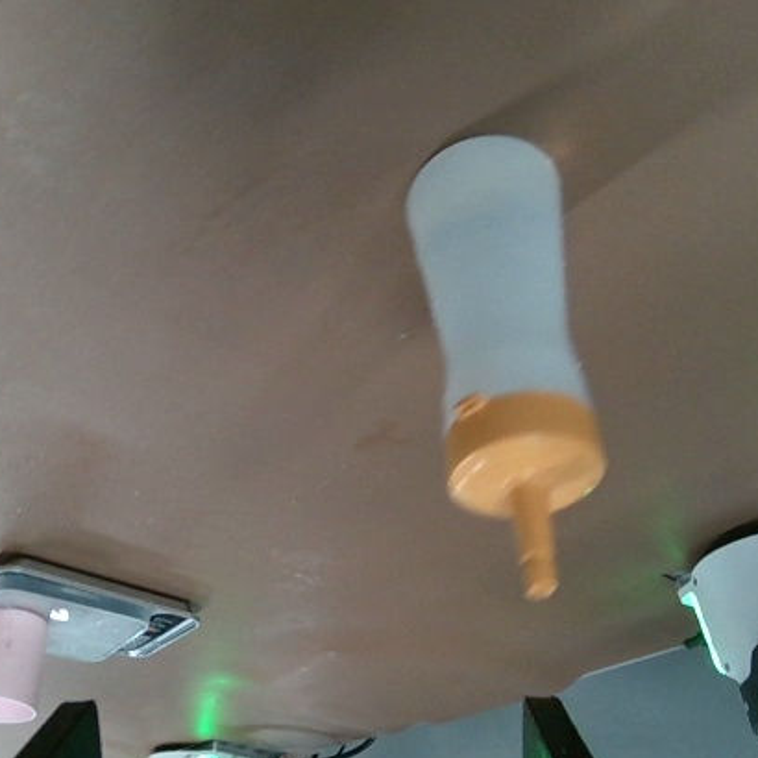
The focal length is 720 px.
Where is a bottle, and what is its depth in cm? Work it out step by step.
Pixel: (500, 333)
Opposite edges: (444, 379), (576, 357)
Size in pixels = √((576 − 444)² + (379 − 357)²) = 134 px
Real size ≈ 4.8 cm
Distance = focal length × real size / size in pixels = 720 × 4.8 / 134 = 25.8 cm
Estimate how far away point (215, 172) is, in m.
0.327
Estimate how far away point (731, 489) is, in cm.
55.4
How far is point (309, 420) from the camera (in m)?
0.480
